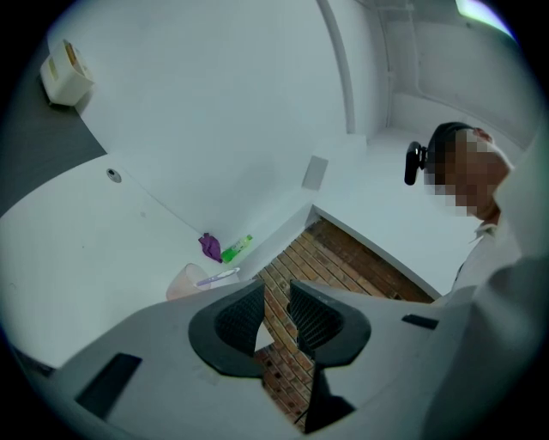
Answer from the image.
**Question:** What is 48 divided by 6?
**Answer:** 8

**Question:** how about the cup at pixel (184, 283), is it farther than 400 mm from the camera
**Answer:** No

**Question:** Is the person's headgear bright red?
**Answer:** No, it's black.

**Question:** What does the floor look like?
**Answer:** Brown, with a plank or brick pattern

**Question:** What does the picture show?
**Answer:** A wide-angle view past a gripper's jaws shows a pale surface with a crumpled purple item, a green item and a pinkish container, with a person at the right.

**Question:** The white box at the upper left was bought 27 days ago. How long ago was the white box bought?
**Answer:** 27 days ago

